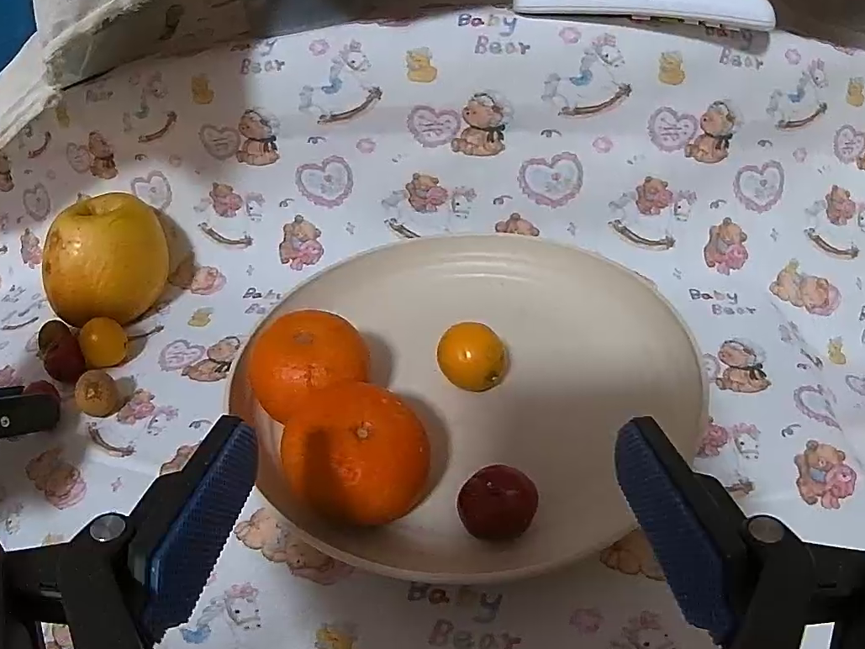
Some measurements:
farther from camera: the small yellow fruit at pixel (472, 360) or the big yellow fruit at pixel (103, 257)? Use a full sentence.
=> In this photo, of the small yellow fruit at pixel (472, 360) and the big yellow fruit at pixel (103, 257), the more distant one is the big yellow fruit.
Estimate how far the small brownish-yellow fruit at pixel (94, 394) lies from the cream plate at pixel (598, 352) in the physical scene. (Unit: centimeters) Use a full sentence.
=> Measured in 3D, the distance from the cream plate at pixel (598, 352) to the small brownish-yellow fruit at pixel (94, 394) is 24.3 cm.
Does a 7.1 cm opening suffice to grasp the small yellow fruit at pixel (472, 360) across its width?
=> Yes
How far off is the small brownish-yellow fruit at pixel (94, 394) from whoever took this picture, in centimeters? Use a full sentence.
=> The small brownish-yellow fruit at pixel (94, 394) appears at a camera distance of 20.8 cm.
